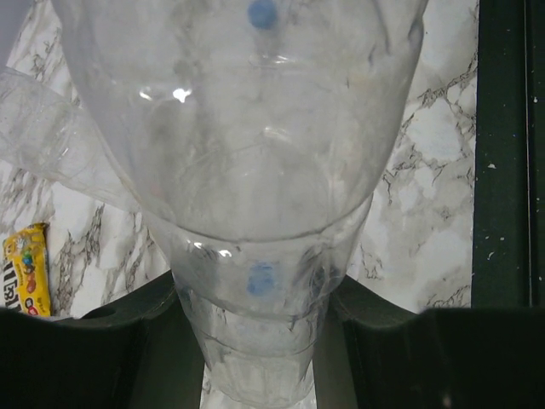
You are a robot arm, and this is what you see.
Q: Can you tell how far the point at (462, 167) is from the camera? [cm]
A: It's 26.1 cm away.
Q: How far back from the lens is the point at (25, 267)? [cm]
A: About 37.3 cm.
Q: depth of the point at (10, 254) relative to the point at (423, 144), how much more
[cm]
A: About 10.5 cm.
